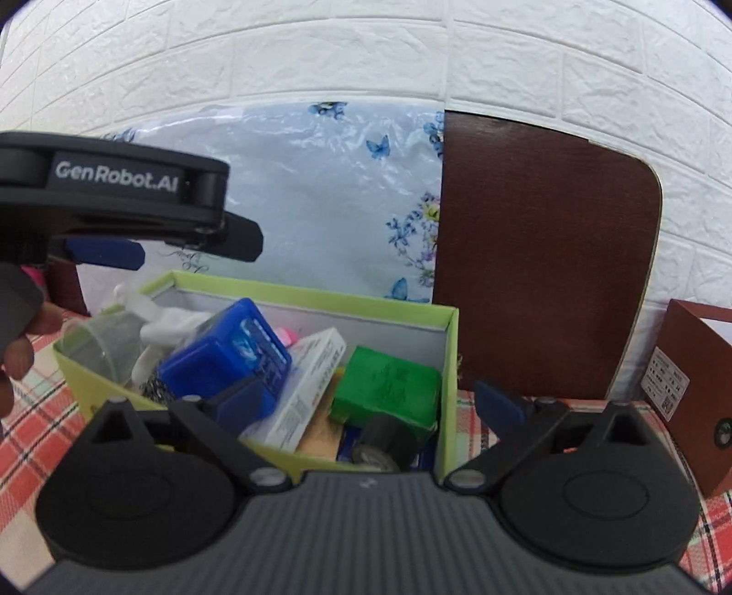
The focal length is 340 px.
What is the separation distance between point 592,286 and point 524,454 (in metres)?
0.255

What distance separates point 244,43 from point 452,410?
35.3cm

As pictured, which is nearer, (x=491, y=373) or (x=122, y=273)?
(x=491, y=373)

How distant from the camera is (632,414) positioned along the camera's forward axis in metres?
0.067

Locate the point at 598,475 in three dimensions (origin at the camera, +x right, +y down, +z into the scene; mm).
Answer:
(45, 35, 48)

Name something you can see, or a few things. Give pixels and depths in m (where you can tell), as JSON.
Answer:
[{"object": "lime-green open box", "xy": [451, 348], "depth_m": 0.205}, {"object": "clear cup", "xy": [103, 348]}, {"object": "white carton", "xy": [307, 389], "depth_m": 0.191}, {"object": "green block", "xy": [389, 385], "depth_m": 0.212}, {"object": "brown board", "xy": [540, 256], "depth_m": 0.254}, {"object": "black tape roll", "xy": [384, 442]}]

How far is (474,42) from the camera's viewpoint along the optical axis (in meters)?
0.218

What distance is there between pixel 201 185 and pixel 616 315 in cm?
33.2

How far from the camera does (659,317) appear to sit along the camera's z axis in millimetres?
265

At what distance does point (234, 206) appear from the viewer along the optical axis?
0.285 m

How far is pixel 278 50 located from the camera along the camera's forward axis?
24.7 centimetres

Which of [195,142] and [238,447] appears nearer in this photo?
[238,447]

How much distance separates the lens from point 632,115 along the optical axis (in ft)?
0.679

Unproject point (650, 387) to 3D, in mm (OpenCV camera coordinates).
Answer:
(302, 98, 257)

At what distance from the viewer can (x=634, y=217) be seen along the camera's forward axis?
0.734 ft

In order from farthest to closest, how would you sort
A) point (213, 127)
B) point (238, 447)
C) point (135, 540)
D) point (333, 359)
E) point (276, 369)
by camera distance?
point (213, 127) > point (333, 359) > point (276, 369) > point (238, 447) > point (135, 540)

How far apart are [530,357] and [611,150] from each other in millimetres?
202

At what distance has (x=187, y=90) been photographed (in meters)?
0.273
